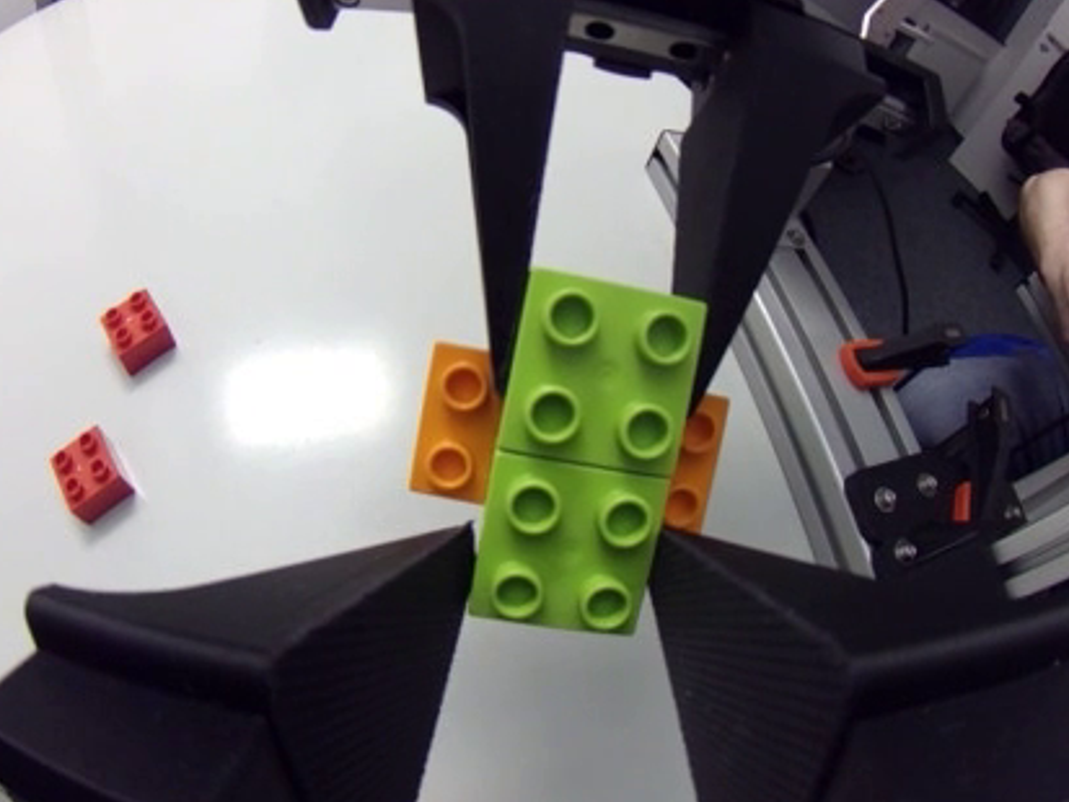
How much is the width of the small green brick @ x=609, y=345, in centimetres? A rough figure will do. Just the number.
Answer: 3
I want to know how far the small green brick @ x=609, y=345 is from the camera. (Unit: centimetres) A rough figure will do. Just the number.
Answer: 10
